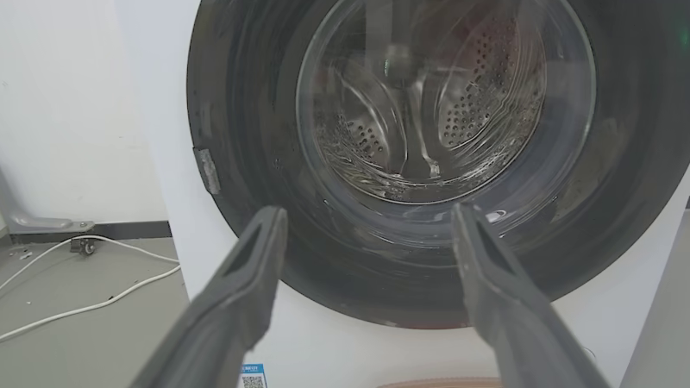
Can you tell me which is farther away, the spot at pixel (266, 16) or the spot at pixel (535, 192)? spot at pixel (535, 192)
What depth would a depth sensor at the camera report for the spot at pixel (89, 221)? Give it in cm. 120.8
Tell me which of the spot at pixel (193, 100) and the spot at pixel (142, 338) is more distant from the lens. spot at pixel (142, 338)
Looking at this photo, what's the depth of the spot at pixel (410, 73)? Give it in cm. 45.7
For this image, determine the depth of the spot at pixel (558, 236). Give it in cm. 46.2
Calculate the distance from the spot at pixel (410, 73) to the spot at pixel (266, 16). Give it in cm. 16.2
